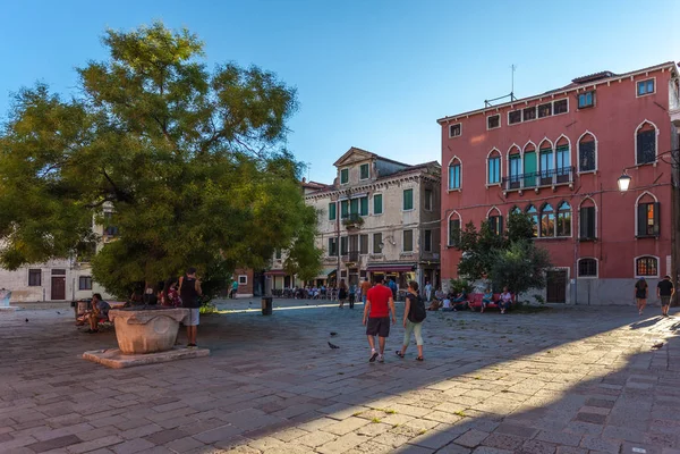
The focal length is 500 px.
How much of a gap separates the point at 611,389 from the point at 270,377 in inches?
178

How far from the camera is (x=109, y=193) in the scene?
11867 millimetres

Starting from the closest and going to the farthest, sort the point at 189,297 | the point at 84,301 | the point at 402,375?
the point at 402,375 → the point at 189,297 → the point at 84,301

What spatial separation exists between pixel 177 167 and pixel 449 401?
25.1 feet

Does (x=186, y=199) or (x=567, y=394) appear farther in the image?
(x=186, y=199)

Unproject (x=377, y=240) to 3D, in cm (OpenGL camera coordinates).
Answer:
(291, -100, -3862)

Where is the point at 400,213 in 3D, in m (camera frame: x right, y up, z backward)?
(4.45, 0.96, -37.00)

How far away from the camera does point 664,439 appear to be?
14.5ft

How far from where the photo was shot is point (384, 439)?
177 inches

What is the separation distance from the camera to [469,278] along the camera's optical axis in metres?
23.9

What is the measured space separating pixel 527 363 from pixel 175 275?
8.22 metres

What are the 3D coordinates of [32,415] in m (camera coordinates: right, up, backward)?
(-3.25, -1.99, -5.32)

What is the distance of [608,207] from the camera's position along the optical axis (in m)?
27.0

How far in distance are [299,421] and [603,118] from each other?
27.8m

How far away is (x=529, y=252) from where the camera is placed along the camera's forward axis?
21594 millimetres

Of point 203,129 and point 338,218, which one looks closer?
point 203,129

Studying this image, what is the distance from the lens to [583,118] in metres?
28.1

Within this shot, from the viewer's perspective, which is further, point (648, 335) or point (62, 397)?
point (648, 335)

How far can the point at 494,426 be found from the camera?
191 inches

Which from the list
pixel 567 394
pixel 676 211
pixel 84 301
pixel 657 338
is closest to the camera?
pixel 567 394

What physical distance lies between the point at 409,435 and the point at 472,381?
2.61 meters

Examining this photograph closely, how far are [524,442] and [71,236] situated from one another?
9247mm

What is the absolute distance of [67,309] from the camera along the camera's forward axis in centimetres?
2678
